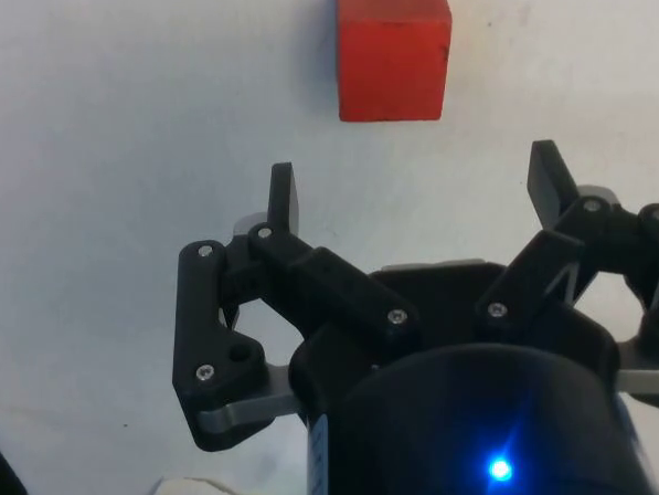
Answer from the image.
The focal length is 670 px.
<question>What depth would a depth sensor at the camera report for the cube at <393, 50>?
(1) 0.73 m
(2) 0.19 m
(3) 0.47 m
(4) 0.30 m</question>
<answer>(4) 0.30 m</answer>
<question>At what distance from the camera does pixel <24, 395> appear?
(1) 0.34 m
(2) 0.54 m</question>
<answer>(2) 0.54 m</answer>
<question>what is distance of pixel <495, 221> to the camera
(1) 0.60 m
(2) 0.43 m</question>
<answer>(2) 0.43 m</answer>
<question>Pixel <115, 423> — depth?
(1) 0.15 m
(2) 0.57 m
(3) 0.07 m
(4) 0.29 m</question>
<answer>(2) 0.57 m</answer>
